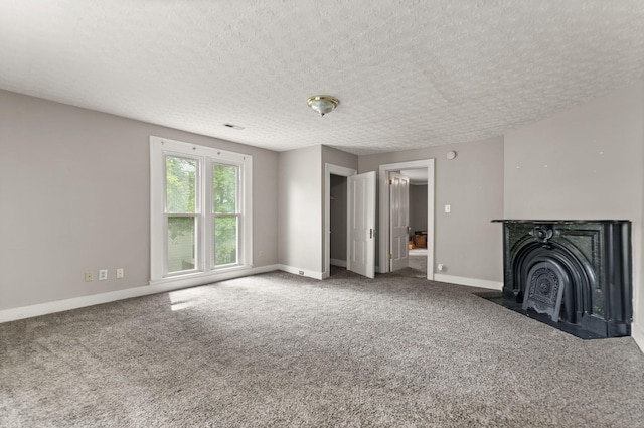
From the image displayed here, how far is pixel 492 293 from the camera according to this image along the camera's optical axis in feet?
14.4

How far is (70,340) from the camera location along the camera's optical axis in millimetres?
2686

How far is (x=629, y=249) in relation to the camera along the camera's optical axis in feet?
9.28

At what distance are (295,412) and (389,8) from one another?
2464mm

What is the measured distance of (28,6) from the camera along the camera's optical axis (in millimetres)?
1810

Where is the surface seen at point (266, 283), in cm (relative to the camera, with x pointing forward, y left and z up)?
(492, 92, -114)

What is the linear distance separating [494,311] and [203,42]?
4035 mm

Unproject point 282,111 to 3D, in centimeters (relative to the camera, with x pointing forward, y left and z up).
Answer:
(362, 48, 124)

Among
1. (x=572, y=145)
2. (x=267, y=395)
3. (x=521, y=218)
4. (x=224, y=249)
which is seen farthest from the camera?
(x=224, y=249)

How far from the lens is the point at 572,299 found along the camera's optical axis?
3162mm

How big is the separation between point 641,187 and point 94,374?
4734 millimetres

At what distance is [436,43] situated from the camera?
7.11 ft

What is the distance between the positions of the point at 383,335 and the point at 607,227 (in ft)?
7.81

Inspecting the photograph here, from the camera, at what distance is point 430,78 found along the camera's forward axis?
2721mm

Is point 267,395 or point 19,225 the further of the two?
point 19,225

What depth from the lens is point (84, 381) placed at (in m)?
2.06

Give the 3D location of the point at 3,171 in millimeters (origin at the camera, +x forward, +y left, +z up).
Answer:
(3102, 3305, 439)

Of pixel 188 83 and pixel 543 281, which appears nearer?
pixel 188 83

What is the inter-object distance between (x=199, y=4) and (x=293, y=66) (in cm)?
90

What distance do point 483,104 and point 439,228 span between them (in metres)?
2.46

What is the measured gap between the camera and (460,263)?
5059mm

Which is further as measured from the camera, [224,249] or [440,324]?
[224,249]

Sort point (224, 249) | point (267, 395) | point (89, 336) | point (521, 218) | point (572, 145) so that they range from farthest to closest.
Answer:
point (224, 249), point (521, 218), point (572, 145), point (89, 336), point (267, 395)
